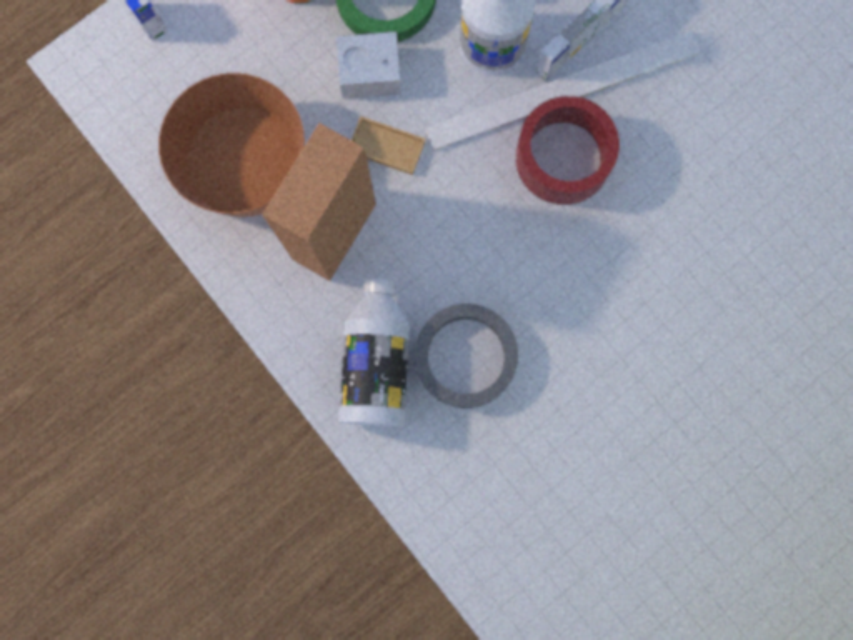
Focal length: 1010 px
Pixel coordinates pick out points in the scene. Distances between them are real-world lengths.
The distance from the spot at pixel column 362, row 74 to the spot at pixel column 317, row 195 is 0.222 m.
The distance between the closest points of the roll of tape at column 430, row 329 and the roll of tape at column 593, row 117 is 0.129 m.
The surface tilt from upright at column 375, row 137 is 89 degrees.
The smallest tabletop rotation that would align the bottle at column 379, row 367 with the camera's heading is 6 degrees.
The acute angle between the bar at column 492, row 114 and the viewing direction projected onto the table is 72 degrees.
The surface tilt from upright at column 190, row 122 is 12 degrees.
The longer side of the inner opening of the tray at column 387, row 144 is 0.066 m.
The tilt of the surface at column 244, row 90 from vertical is 11 degrees.
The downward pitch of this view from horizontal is 81 degrees.
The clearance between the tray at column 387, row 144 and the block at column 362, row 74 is 0.023 m.
